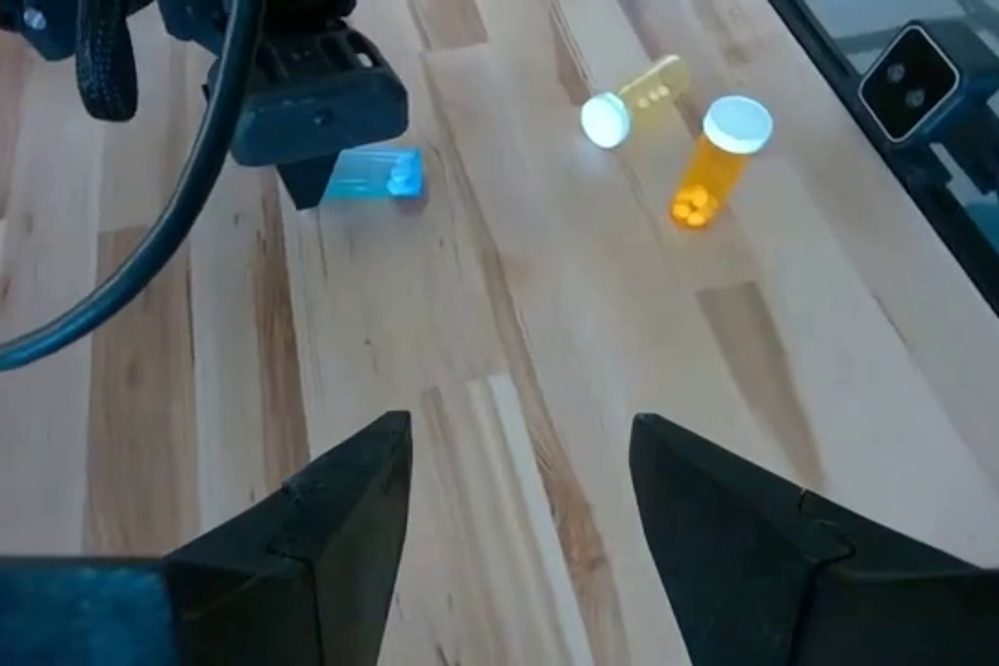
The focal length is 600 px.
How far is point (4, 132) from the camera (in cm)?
31.9
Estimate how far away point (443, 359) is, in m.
0.263
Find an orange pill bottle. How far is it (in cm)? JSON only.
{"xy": [739, 121], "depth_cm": 24.8}
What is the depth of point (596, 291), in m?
0.280
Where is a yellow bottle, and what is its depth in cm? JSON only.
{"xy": [661, 84], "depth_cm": 32.5}
